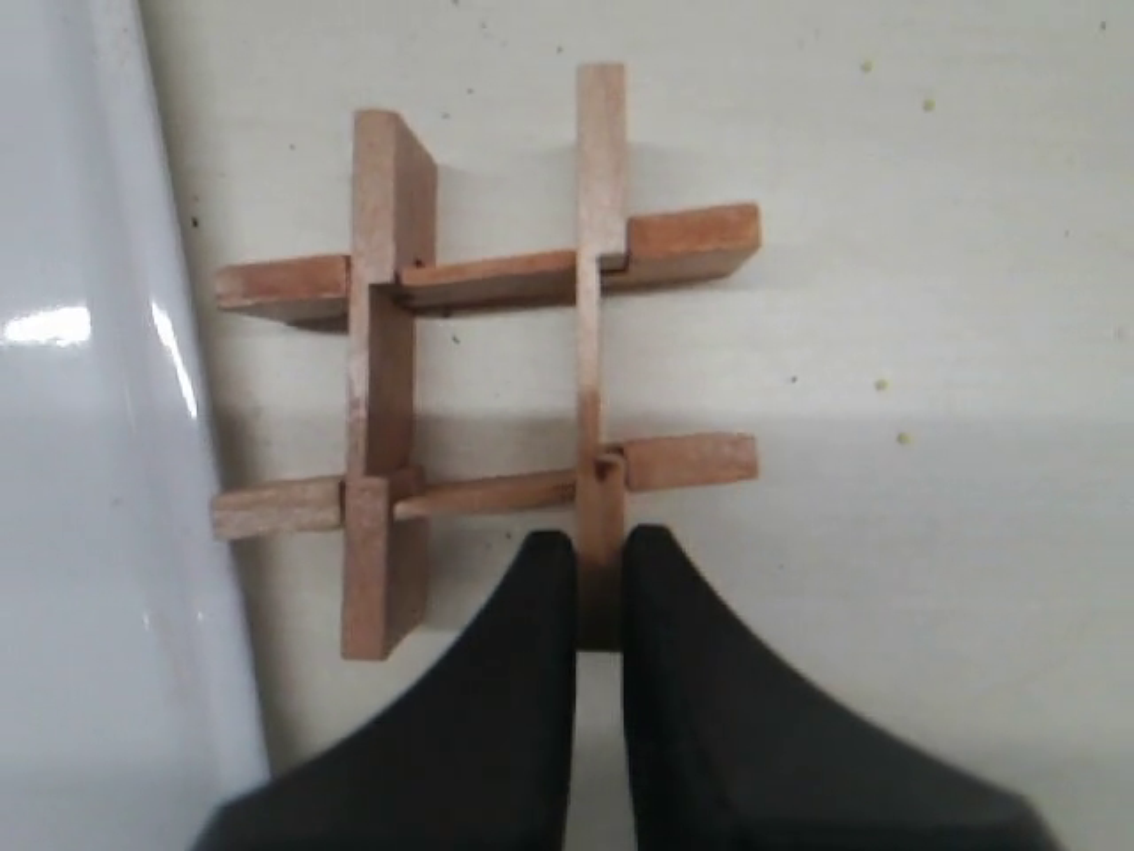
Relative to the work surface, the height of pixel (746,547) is 0.0 centimetres.
